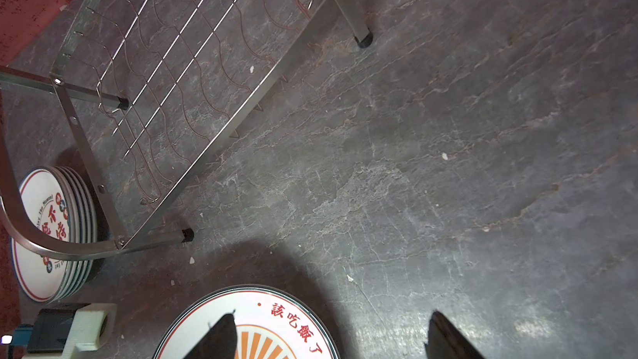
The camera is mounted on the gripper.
Q: Distance and direction, both horizontal and vertical, from the gripper's aim to the dish rack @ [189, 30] in cm? Roughly is fine. Digits only. Use signs: + is left and down.
A: [19, -10]
Q: Robot self-check: advance 23 cm in gripper direction; still short of the dish rack? (yes/no)
A: Yes
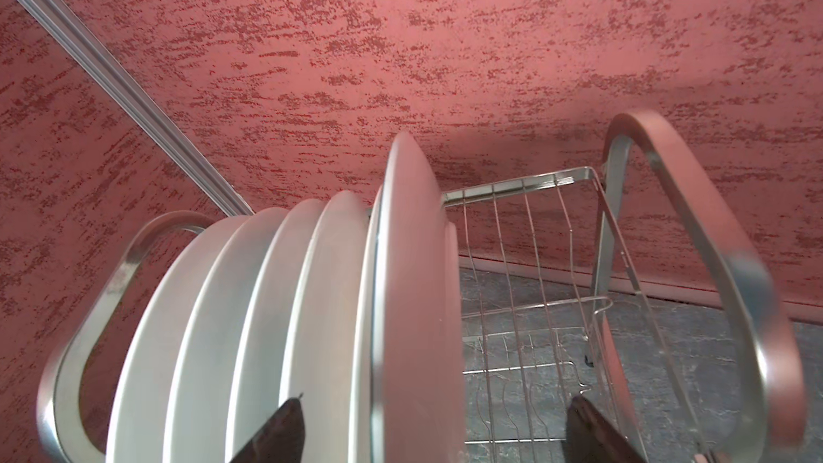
Q: Robot self-check: advance 5 cm in gripper direction; still short of the plate @ [145, 380]? (yes/no)
A: No
